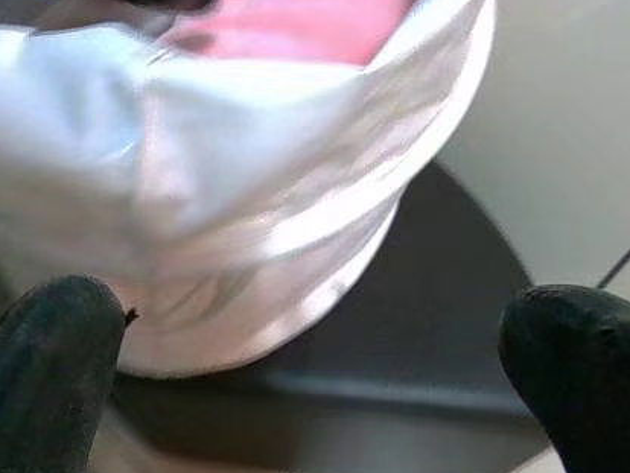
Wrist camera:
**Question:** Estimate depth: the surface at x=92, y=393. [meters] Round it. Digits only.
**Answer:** 0.09

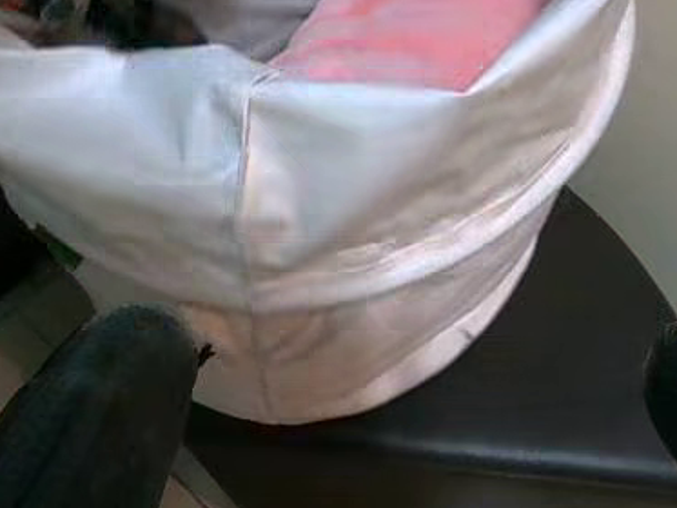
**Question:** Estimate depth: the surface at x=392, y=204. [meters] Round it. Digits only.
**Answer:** 0.27

